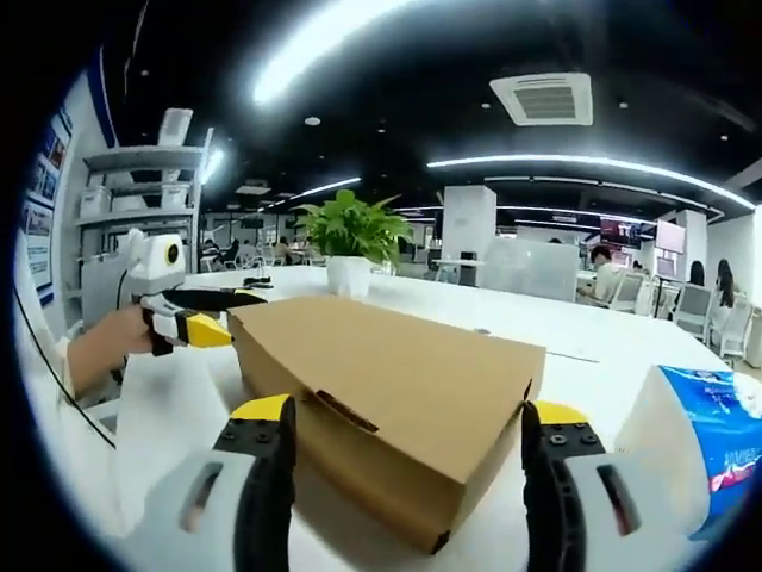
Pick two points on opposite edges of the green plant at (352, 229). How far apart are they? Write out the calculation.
True size ≈ 17.5 cm
Endpoints: (348, 256), (357, 199)
Size in pixels = √((357 - 348)² + (256 - 199)²) = 58 px
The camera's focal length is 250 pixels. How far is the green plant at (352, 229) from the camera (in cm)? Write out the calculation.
Distance from the camera = focal length × true size / size in pixels = 250 × 17.5 / 58 = 75.4 cm
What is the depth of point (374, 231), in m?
0.730
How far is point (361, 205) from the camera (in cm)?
72.5
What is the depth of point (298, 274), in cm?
125.9
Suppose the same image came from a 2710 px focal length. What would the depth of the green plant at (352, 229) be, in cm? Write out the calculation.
Distance from the camera = focal length × true size / size in pixels = 2710 × 17.5 / 58 = 817.7 cm
